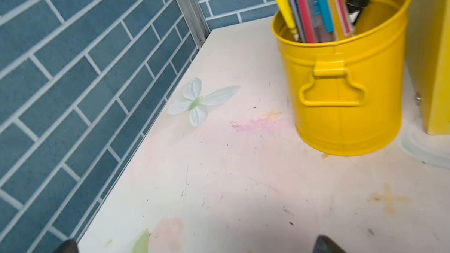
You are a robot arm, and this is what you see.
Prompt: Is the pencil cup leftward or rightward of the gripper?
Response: right

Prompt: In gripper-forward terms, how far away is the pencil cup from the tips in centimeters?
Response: 10.6

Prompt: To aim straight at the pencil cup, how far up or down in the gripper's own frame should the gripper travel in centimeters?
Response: up: 2.1

